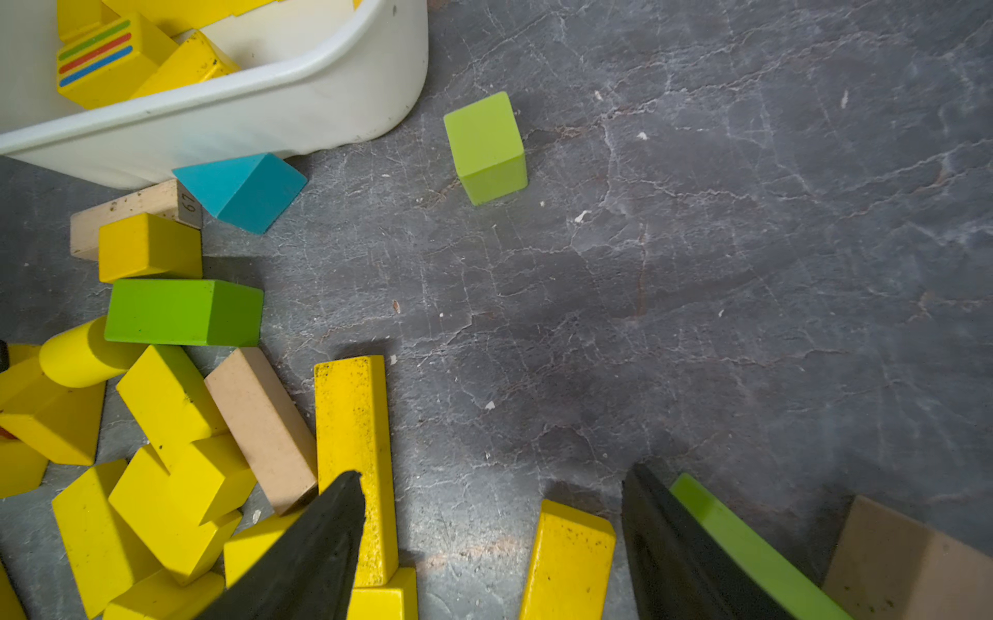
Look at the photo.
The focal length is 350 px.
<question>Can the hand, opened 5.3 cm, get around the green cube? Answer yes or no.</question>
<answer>yes</answer>
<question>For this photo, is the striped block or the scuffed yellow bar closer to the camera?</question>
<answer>the scuffed yellow bar</answer>
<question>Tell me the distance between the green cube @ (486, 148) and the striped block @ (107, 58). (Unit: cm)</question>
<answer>approximately 23.0 cm</answer>
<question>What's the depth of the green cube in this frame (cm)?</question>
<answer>approximately 15.0 cm</answer>
